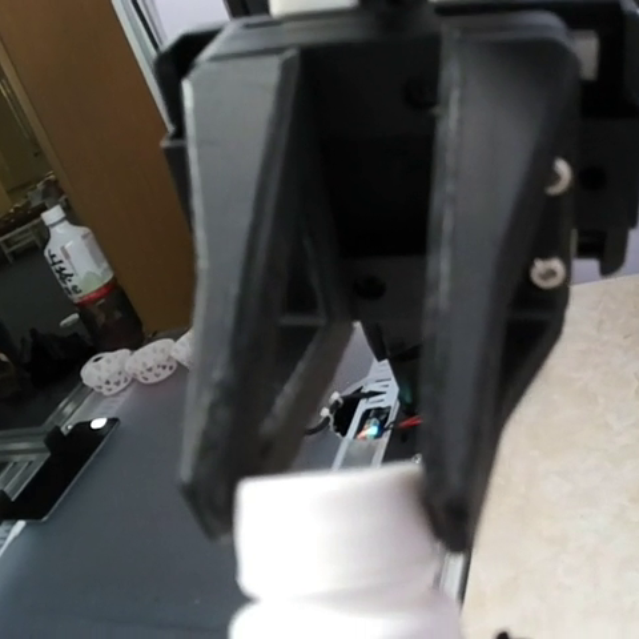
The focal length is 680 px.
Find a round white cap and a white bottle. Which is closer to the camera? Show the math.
Round white cap: pixel (51, 216), depth: about 87.5 cm
White bottle: pixel (338, 553), depth: about 7.1 cm
Depths: 7.1 < 87.5
Closer: white bottle
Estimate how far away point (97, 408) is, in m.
0.826
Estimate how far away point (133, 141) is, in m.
1.400
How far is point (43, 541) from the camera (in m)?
0.617
